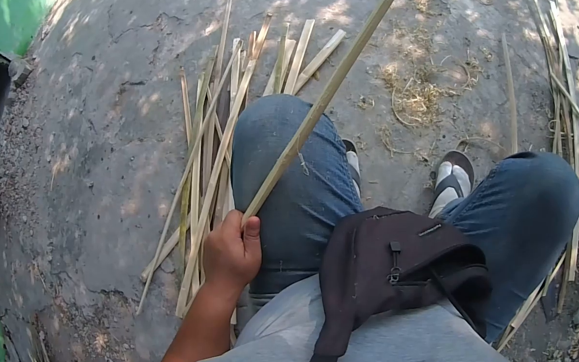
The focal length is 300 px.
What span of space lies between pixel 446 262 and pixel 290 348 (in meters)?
0.216

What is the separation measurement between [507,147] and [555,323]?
2.085ft

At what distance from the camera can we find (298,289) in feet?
1.223

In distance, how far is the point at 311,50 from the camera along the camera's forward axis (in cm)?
82.4

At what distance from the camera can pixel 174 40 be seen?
0.947 meters

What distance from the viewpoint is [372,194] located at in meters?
0.759

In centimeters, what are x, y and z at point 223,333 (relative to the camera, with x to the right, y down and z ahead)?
(-9.7, 21.8, 37.7)

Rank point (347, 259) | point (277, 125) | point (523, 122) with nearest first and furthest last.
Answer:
point (347, 259)
point (277, 125)
point (523, 122)

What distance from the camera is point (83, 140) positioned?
92.4cm

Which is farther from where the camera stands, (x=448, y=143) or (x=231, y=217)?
(x=448, y=143)

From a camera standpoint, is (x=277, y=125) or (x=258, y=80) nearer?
(x=277, y=125)

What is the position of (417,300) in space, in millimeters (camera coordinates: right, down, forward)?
(129, 126, 270)

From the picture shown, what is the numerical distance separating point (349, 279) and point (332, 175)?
16.4 centimetres

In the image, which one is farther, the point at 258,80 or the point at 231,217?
the point at 258,80

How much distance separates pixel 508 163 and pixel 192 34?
1.029 meters

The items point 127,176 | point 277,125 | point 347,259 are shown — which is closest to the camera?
point 347,259

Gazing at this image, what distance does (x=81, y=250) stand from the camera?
87.8 cm

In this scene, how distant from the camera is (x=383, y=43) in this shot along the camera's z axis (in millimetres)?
806

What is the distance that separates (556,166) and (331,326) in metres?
0.363

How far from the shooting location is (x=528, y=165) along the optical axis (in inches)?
12.62

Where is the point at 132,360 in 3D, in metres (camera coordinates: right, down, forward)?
(-0.595, 0.680, 0.851)

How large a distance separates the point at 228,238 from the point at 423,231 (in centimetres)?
25.6

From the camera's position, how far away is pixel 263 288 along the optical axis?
436 millimetres
